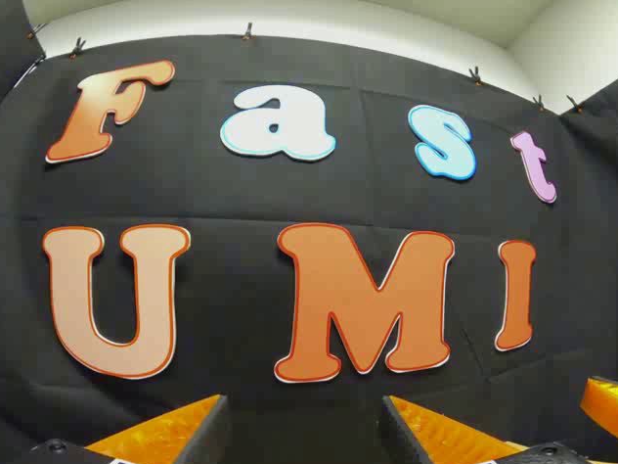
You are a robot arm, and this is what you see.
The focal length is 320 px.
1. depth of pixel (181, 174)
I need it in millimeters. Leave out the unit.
587
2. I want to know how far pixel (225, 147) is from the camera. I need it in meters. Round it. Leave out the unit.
0.62
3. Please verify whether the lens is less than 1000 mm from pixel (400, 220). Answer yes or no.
yes
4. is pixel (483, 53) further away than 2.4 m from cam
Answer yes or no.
no
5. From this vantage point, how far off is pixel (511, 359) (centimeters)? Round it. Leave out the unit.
62
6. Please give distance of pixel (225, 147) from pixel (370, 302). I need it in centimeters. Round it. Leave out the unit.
46
